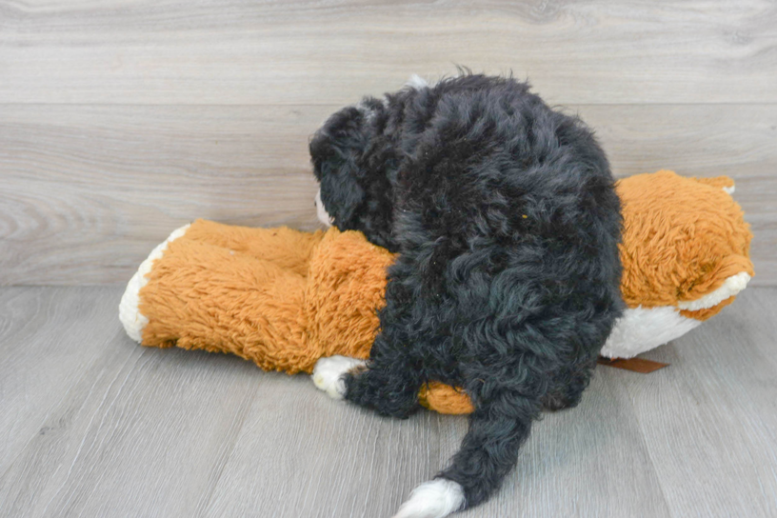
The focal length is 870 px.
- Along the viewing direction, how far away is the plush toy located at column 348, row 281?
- Estimated at 72.0 cm.
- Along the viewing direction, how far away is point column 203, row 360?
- Estimated at 77.5 cm.
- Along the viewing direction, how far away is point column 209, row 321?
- Estimated at 74.2 cm.
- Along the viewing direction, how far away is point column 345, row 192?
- Estimated at 74.0 cm.
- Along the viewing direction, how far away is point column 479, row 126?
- Estimated at 65.9 cm.
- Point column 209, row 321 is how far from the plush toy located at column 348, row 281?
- Straight line: 12.9 cm.
